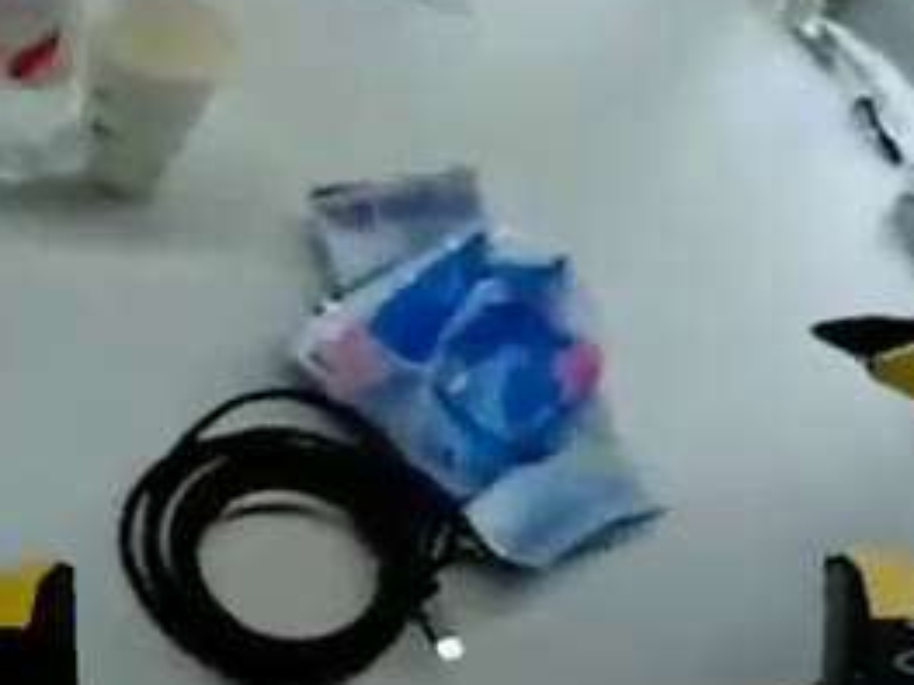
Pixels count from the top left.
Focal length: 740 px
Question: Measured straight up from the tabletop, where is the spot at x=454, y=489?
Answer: 2.9 cm

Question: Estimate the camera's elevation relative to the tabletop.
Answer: 26.8 cm

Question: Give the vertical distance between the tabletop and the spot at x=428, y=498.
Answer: 2.2 cm

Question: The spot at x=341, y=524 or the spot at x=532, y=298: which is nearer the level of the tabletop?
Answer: the spot at x=341, y=524

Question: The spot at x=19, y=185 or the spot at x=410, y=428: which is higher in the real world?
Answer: the spot at x=410, y=428

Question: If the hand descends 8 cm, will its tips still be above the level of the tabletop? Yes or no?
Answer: yes

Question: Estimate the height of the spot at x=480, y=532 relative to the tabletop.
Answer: 1.9 cm

